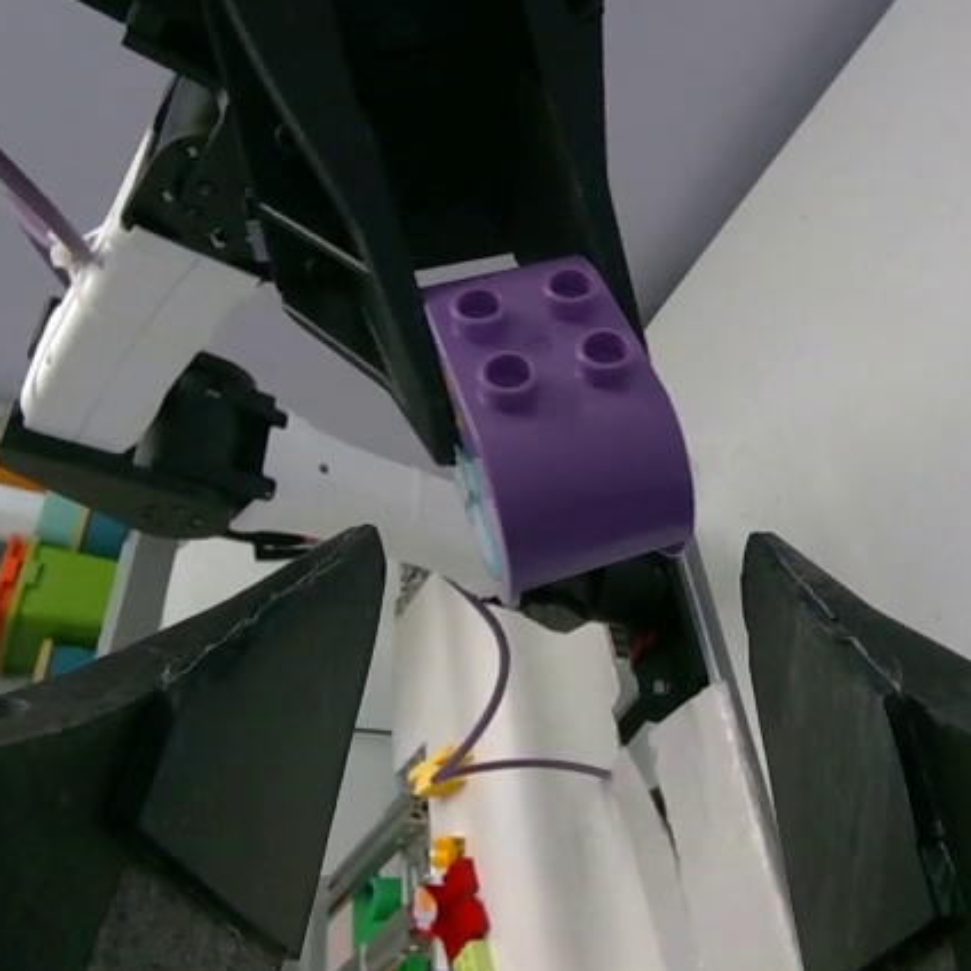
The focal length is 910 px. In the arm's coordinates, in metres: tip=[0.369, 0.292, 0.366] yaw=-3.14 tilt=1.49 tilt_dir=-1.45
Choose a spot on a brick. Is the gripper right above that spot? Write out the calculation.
Brick: at (564, 424)
Where the gripper would land: (560, 542)
Gap right in the picture ≈ 0.018 m
Gap up in the picture ≈ 0.011 m
Picture right, in the arm's axes = (cos(yaw), sin(yaw)) = (cos(-3.14), sin(-3.14)) = (-1.000, -0.002)
Picture up, in the arm's axes = (-sin(yaw), cos(yaw)) = (0.002, -1.000)
Move = gap right × picture right + gap up × picture up = 0.018 × (-1.000, -0.002) + 0.011 × (0.002, -1.000) = (-0.018, -0.011) m
New position = tip + move = (0.369, 0.292) + (-0.018, -0.011) = (0.351, 0.281) m
Distance to move = √((-0.018)² + (-0.011)²) = 0.021 m
Lined up (within 0.02 m)? 0.021 ≥ 0.02, so no
